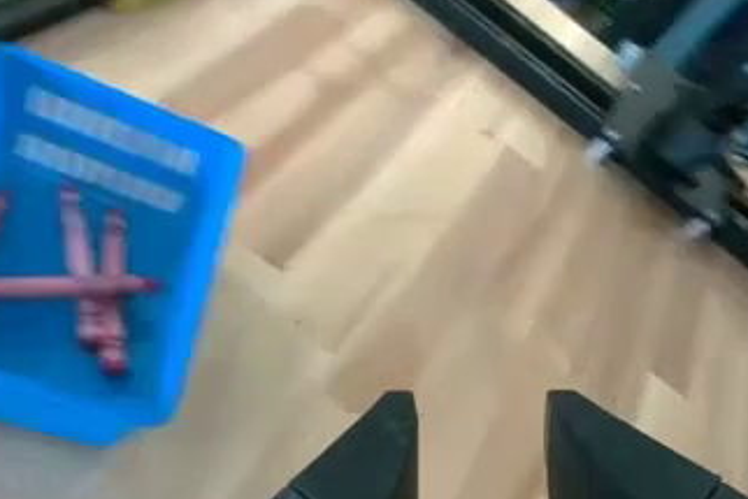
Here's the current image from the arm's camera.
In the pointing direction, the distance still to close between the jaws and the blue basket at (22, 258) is 21.6cm.
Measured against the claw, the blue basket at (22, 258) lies left.
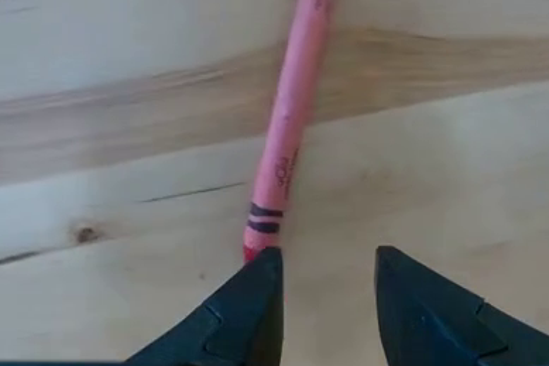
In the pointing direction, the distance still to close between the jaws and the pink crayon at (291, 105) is 1.7cm.
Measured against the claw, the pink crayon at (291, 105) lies left.
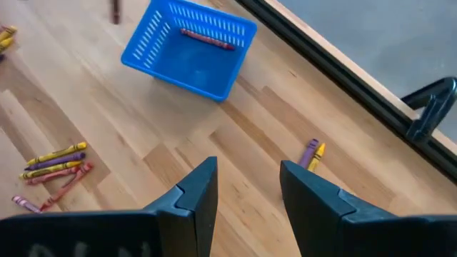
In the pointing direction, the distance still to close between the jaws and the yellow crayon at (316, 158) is 18.0cm.
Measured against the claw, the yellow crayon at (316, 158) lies right.
